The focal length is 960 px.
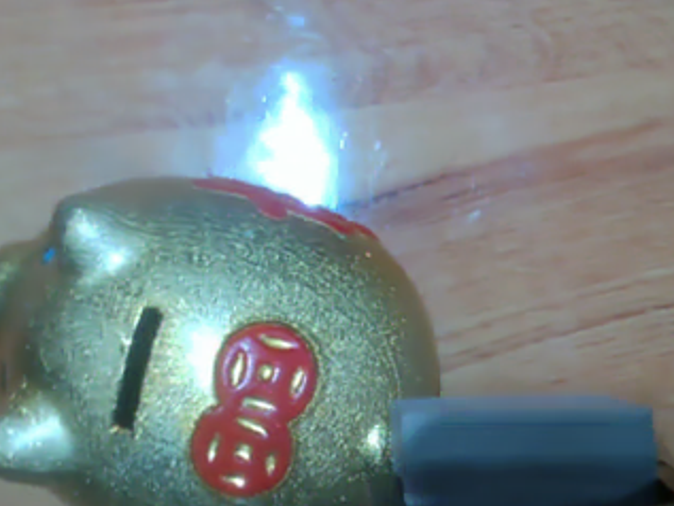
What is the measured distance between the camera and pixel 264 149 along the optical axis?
402mm

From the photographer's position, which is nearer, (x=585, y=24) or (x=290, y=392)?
(x=290, y=392)

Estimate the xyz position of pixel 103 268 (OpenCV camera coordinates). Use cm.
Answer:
(-7.0, 0.5, 28.8)

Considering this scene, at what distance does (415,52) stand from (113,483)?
21.6 cm

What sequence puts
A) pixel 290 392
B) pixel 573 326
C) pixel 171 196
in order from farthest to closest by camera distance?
1. pixel 573 326
2. pixel 171 196
3. pixel 290 392

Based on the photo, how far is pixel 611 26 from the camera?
402 mm

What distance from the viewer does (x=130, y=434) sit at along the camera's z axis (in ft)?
0.92

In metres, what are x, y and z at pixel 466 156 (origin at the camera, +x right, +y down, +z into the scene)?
(0.054, -0.040, 0.401)

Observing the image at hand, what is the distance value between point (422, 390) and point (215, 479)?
2.88 inches

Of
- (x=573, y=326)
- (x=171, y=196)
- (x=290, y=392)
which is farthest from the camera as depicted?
(x=573, y=326)

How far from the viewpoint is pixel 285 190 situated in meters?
0.40

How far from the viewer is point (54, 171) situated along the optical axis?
0.40 metres

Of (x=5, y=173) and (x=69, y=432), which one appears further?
(x=5, y=173)

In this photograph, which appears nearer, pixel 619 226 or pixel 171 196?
pixel 171 196

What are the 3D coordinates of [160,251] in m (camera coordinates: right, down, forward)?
(-0.053, 0.000, 0.288)

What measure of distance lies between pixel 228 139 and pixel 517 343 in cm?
14.7

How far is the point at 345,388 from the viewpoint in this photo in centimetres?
28.4

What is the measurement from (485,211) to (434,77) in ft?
0.20

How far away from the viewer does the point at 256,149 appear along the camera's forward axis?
15.83 inches

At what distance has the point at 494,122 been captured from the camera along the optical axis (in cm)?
40.1

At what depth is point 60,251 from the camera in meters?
0.29

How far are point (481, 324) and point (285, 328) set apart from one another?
0.14 m

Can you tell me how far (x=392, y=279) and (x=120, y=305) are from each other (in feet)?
0.29
